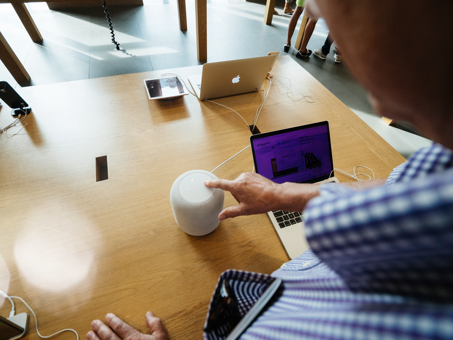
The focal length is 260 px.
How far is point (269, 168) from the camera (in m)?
0.657
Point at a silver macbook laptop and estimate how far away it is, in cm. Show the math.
Pixel: (293, 167)
Endpoints: (289, 256), (296, 127)
Apparent size = sqrt((296 - 289)^2 + (256 - 127)^2) = 129 px
Actual size: about 33.0 cm
Distance = focal length * actual size / apparent size = 260 * 33.0 / 129 = 66.5 cm
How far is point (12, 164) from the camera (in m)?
0.709
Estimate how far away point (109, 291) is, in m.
0.530
